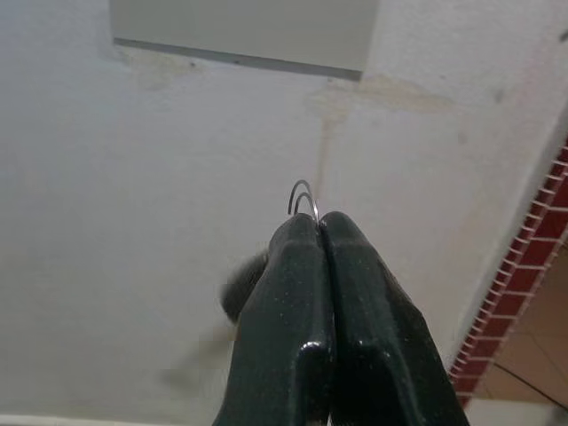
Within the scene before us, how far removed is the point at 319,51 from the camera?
435 millimetres

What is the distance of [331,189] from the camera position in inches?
20.28

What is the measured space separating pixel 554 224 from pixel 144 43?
1.970ft

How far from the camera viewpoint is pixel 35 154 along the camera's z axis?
483mm

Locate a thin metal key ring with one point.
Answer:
(303,198)

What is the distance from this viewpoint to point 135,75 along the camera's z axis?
44.0 cm

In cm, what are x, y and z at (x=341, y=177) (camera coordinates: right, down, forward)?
(7.9, -4.1, 50.8)

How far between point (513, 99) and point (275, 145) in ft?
1.034

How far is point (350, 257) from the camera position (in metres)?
0.072

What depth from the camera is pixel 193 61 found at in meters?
0.435

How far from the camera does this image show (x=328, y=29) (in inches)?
16.69

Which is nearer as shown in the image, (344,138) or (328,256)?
(328,256)

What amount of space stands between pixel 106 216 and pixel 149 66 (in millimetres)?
228

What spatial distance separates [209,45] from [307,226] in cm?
40.6

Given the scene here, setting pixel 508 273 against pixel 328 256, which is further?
pixel 508 273

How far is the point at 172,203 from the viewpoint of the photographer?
520 mm

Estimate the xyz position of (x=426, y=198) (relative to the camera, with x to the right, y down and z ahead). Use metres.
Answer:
(0.206, -0.013, 0.524)

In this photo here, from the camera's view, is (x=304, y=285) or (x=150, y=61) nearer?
(x=304, y=285)
